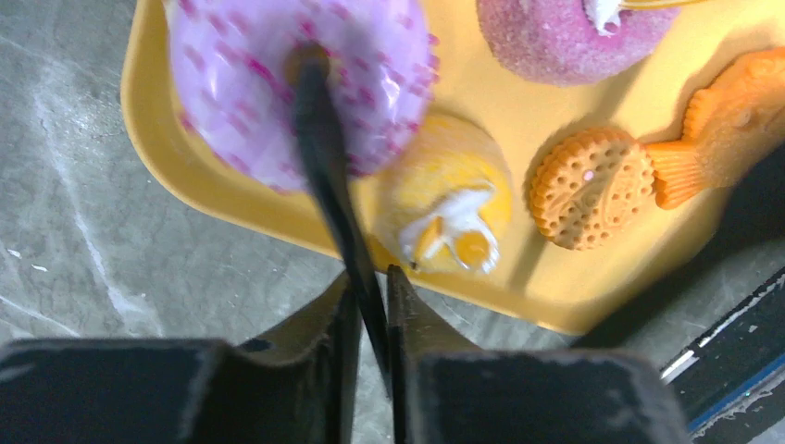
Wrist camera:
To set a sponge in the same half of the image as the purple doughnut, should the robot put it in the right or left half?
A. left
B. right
A
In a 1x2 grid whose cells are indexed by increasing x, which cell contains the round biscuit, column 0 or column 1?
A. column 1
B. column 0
A
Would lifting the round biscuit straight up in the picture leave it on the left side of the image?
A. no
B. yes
A
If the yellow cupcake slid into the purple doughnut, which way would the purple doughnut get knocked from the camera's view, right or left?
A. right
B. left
B
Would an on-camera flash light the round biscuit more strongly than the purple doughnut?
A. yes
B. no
B
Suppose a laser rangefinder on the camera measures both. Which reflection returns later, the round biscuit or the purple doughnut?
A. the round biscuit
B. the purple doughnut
A
